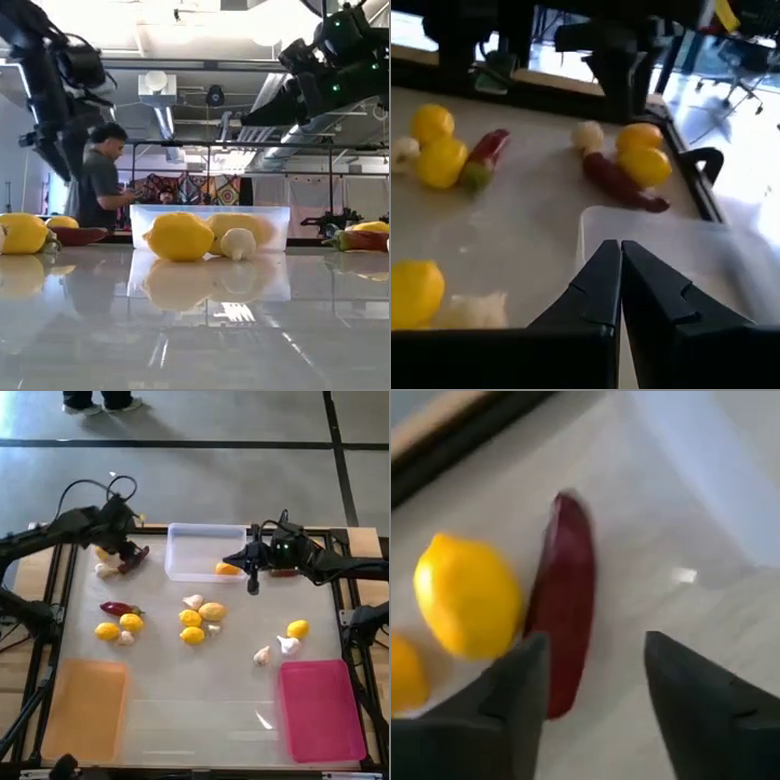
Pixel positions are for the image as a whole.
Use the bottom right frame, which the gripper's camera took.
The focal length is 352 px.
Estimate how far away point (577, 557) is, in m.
0.187
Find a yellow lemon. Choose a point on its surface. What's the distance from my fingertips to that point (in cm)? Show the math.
Where the fingertips would meet: pixel (602, 650), depth ≈ 11.0 cm
Yellow lemon: pixel (469, 594), depth ≈ 16.9 cm
Ahead = object depth − fingertip depth = 16.9 − 11.0 = 5.9 cm
Right of the fingertips ≈ -5.9 cm
Down from the fingertips ≈ -1.6 cm
Total distance = √(ahead² + right² + down²) = √(5.9² + (-5.9)² + (-1.6)²) = 8.5 cm
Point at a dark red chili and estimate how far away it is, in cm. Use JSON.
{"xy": [566, 607], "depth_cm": 18.6}
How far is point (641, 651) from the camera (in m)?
0.215
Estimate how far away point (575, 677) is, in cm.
18.9
